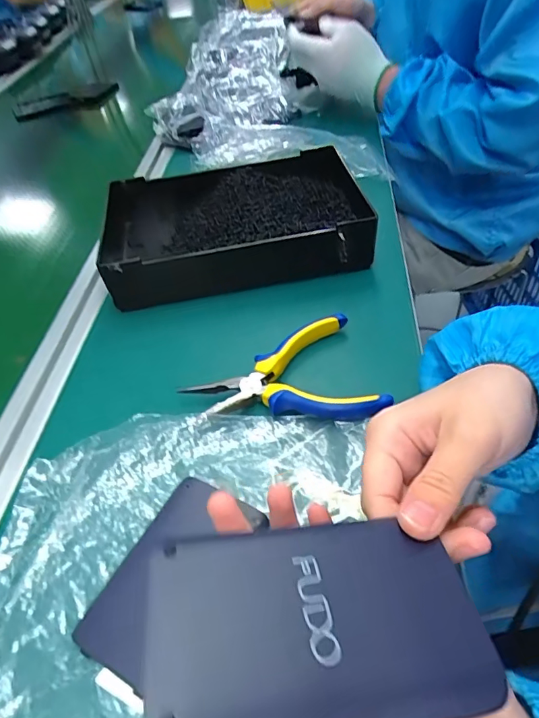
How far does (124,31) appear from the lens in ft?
5.130

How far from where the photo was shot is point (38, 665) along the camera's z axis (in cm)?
25.8

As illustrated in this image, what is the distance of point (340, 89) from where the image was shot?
661 millimetres

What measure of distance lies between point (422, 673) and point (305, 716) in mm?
41

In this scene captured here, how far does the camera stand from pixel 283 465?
32.6cm

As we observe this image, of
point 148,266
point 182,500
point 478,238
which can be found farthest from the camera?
point 478,238

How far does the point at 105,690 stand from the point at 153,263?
31.1cm

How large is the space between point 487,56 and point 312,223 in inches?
11.31

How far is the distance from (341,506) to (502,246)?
61.3 centimetres

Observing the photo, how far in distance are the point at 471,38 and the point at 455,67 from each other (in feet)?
0.122

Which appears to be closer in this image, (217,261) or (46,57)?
(217,261)

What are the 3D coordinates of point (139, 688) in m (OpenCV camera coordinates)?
(-0.068, 0.171, 0.245)

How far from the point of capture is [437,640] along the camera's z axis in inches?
6.36

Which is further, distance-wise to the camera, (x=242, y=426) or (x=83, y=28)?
(x=83, y=28)

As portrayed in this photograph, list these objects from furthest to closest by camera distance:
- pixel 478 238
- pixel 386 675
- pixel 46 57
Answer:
pixel 46 57 → pixel 478 238 → pixel 386 675

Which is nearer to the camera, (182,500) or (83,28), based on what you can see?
(182,500)

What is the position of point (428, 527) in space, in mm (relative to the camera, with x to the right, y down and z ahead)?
(62, 66, 184)

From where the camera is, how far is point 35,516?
316mm

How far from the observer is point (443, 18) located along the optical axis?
57.5 cm

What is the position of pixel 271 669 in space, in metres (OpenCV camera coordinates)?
(0.001, 0.101, 0.152)

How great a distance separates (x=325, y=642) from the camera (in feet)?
0.502

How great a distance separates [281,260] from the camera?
0.435m

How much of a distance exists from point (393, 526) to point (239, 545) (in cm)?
6.4
